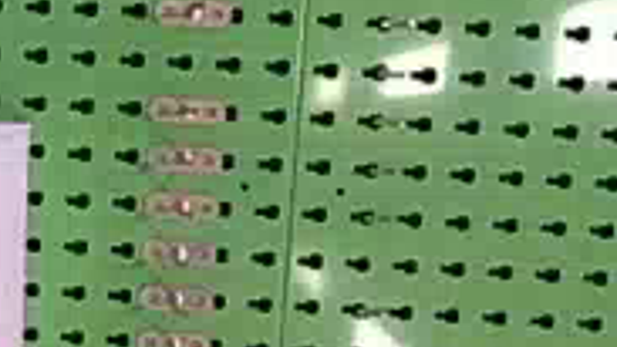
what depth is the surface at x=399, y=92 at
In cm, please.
Estimated at 78.4 cm.
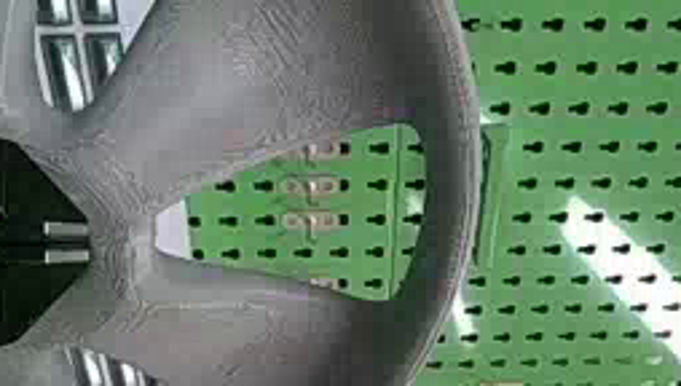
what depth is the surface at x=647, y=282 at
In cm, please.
Estimated at 84.6 cm.
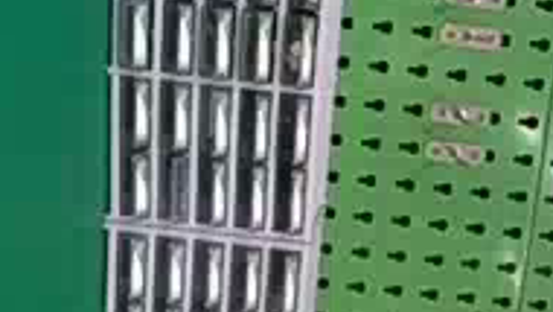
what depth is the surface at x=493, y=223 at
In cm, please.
Estimated at 79.9 cm.
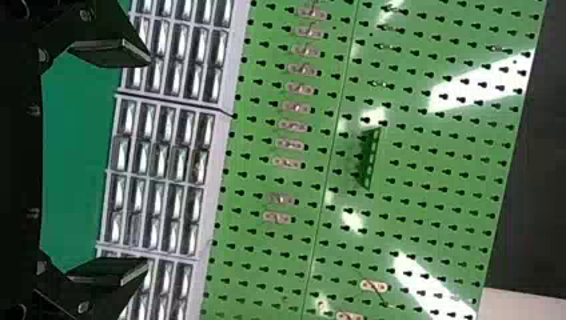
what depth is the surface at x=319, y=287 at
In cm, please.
Estimated at 79.6 cm.
